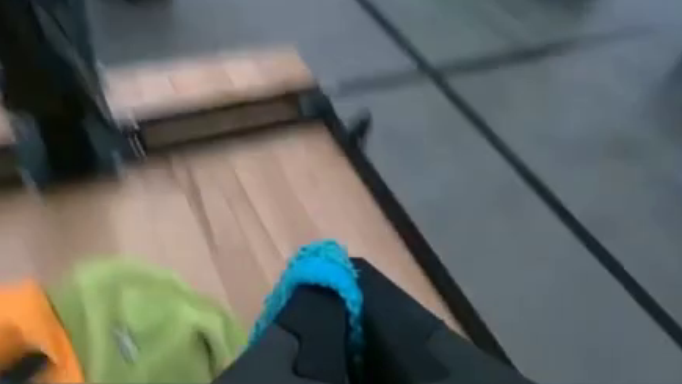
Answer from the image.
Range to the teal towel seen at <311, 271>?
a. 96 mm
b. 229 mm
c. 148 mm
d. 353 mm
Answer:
a
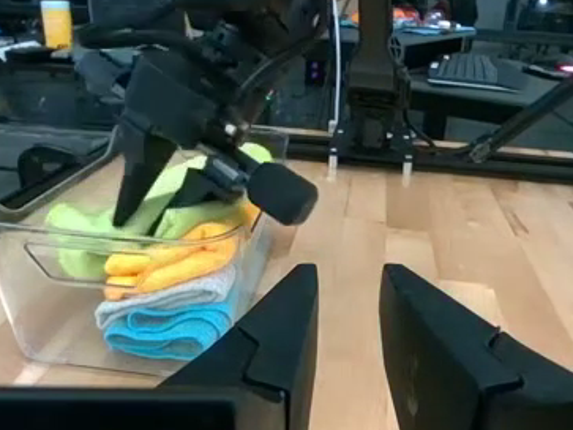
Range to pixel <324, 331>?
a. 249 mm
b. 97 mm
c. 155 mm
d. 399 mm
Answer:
d
